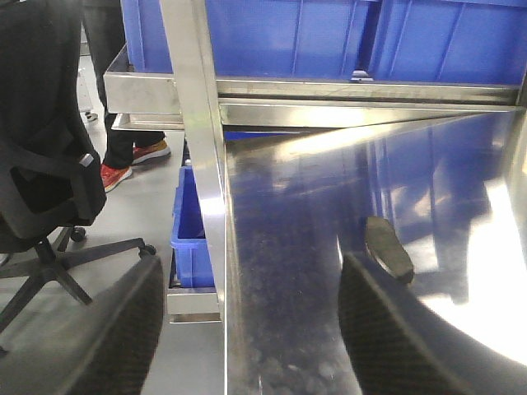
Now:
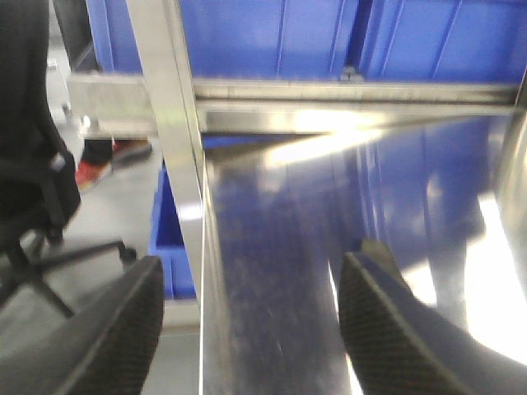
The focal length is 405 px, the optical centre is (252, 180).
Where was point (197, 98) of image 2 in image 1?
[219, 95]
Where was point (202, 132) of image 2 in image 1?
[224, 126]
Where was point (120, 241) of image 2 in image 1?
[140, 239]
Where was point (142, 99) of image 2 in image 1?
[170, 96]
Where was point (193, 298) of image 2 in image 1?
[212, 287]
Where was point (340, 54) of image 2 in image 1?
[351, 56]
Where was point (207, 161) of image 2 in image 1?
[228, 153]
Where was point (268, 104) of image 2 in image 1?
[284, 100]
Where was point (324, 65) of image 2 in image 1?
[336, 66]
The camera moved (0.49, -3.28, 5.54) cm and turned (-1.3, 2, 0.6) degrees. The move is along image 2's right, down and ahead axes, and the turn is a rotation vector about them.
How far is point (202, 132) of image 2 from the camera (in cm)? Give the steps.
Match in image 1: (224, 126)
Lens distortion: small
Corrected for the turn = (224, 126) rotated by (1.3, -2, -0.6) degrees = (209, 117)
Shift in y = 117 - 132 = -15 px
Pixels from centre = 117 - 180 = -63 px
Depth = (focal length * move down - pixels from centre * move ahead) / shift = (405 * (-3.28) - (-63) * 5.54) / (-15) = (-1328.4 - (-349.02)) / (-15) = -979.38 / (-15) = 65.3 cm
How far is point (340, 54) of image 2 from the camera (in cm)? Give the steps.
Match in image 1: (351, 56)
Lens distortion: small
Corrected for the turn = (351, 56) rotated by (1.3, -2, -0.6) degrees = (335, 46)
Shift in y = 46 - 54 = -8 px, too small to triangulate
Depth by eye ~ 73.8 cm
